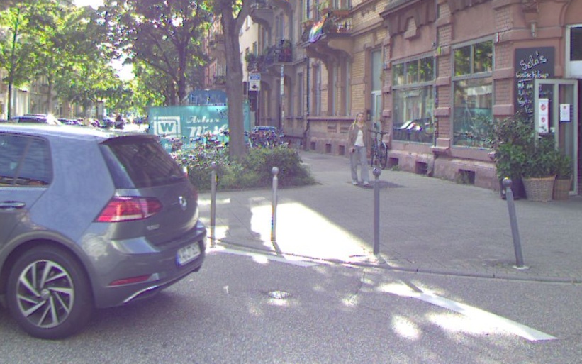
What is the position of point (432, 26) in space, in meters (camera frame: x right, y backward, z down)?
(3.43, -17.21, -3.66)

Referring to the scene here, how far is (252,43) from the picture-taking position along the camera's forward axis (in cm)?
4865

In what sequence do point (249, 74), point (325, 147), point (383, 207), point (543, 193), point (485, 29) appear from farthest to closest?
point (249, 74) → point (325, 147) → point (485, 29) → point (543, 193) → point (383, 207)

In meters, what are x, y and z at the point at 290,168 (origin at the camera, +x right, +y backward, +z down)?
(-0.04, -16.94, -0.32)

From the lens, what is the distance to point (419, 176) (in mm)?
16022

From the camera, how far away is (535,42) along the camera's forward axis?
13.4 m

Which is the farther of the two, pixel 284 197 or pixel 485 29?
pixel 485 29

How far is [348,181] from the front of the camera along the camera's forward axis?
15336 mm

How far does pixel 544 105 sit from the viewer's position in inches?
528

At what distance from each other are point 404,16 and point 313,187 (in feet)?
23.6

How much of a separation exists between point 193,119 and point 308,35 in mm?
5959

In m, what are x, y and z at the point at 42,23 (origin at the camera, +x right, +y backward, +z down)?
(-13.47, -36.29, -8.23)

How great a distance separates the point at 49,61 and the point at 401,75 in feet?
114

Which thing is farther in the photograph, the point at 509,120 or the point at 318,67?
the point at 318,67

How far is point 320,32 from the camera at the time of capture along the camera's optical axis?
83.3 feet

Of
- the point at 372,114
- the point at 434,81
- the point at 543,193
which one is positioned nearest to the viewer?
the point at 543,193

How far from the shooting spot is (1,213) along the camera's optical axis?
4.67 m

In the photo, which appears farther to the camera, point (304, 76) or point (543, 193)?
point (304, 76)

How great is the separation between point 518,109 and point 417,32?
552cm

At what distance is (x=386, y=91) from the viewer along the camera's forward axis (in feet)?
68.7

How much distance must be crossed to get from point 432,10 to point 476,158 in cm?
410

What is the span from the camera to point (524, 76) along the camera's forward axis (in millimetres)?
13542

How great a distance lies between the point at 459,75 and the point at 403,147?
11.0 ft
